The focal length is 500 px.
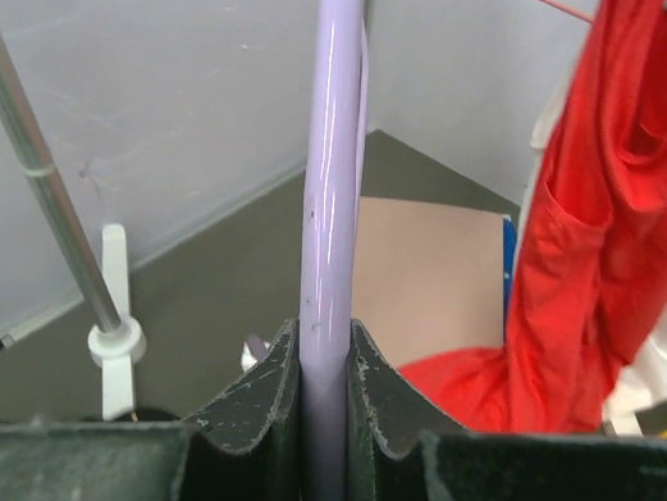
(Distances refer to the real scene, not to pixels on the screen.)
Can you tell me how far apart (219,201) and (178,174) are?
0.329ft

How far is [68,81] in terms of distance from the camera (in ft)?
1.77

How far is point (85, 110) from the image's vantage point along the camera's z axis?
56.9cm

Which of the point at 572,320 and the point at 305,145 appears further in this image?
the point at 305,145

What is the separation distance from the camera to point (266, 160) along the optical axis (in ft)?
2.75

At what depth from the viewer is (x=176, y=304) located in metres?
0.62

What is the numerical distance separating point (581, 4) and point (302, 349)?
25.37 inches

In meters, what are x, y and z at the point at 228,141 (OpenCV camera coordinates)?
(-0.156, -0.162, 0.754)

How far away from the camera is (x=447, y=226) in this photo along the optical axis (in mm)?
707

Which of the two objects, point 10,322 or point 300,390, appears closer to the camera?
point 300,390

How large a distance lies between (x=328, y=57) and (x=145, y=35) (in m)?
0.54

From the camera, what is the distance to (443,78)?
77.2cm

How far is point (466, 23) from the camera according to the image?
0.70m

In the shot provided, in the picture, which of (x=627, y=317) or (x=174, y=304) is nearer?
(x=627, y=317)

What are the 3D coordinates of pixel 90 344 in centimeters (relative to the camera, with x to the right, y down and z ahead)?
(-26.4, 10.1, 54.1)

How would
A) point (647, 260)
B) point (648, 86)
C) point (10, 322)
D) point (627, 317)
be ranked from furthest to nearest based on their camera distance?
point (10, 322), point (627, 317), point (647, 260), point (648, 86)

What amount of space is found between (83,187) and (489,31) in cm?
56.9

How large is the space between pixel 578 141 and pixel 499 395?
0.778ft

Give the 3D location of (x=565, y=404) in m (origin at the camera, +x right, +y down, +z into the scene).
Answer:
(0.211, 0.140, 0.448)

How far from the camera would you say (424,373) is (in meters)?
0.50

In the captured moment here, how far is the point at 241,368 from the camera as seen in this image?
56.0 centimetres

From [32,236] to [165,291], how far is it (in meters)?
0.17

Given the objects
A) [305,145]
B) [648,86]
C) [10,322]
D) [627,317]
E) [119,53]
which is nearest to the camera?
[648,86]
